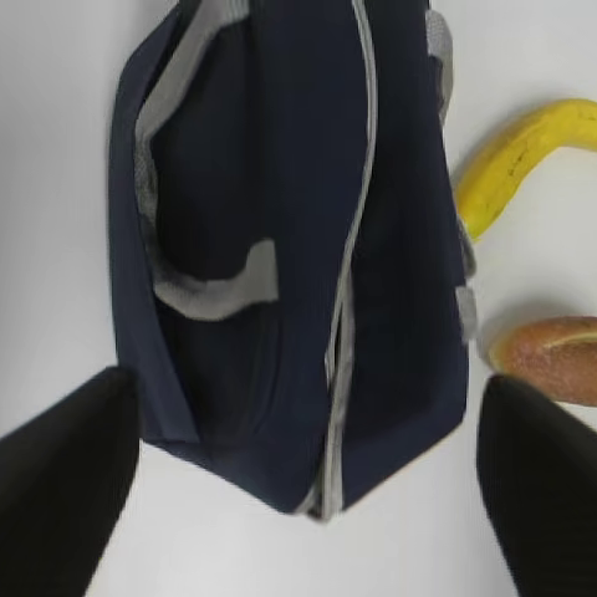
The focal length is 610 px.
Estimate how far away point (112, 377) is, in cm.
11.0
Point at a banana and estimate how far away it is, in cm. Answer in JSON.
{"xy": [576, 123], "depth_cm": 46.8}
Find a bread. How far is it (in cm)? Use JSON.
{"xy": [580, 360], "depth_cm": 43.4}
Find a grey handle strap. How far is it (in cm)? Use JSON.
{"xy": [171, 90], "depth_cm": 27.7}
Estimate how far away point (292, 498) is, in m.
0.205
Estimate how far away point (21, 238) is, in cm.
39.6
